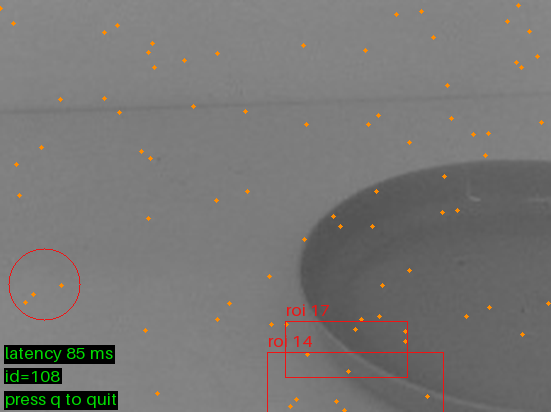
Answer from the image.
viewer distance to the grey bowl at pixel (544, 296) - 44 centimeters
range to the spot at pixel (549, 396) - 38 centimeters
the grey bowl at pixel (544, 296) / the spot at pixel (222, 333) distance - 13 centimeters
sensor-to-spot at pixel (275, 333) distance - 43 centimeters
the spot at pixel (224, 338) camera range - 43 centimeters
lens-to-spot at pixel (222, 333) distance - 43 centimeters
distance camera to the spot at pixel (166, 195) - 54 centimeters
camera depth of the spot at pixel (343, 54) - 62 centimeters
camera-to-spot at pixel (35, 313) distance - 44 centimeters
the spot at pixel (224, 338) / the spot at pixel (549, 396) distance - 12 centimeters
